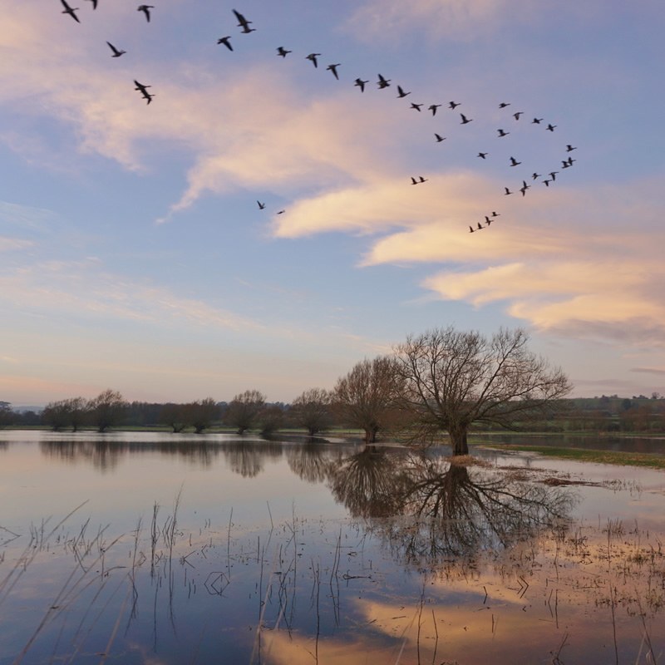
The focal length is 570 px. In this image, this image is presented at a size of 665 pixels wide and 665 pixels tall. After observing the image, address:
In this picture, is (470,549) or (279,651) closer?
(279,651)

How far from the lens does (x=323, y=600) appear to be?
1091 cm

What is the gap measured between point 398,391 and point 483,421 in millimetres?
7708

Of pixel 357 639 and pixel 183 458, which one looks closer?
pixel 357 639

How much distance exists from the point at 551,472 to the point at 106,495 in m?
25.8

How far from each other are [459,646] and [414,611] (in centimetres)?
156

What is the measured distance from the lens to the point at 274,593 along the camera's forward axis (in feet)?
37.2

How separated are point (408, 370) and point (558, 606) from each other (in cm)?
4080

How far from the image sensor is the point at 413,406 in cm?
4900

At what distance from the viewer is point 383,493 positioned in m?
26.4

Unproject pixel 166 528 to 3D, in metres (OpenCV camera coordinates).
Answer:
(-5.06, 5.98, 17.27)

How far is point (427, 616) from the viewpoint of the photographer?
32.7 ft

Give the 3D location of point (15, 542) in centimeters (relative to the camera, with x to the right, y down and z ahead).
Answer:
(-874, 579, 1559)

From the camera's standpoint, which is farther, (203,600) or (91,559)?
(91,559)

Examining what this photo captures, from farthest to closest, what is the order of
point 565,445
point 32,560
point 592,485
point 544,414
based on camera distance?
1. point 565,445
2. point 544,414
3. point 592,485
4. point 32,560

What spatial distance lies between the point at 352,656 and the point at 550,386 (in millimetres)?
41652

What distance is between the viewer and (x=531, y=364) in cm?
4788

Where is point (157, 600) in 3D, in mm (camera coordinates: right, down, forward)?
(-3370, 5163, 10891)

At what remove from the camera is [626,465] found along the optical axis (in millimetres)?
39844

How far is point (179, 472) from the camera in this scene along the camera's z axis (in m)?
35.2

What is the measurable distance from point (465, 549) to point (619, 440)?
242 feet

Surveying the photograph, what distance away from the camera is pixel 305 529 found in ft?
58.0

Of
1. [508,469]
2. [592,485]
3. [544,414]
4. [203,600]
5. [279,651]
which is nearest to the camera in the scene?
[279,651]
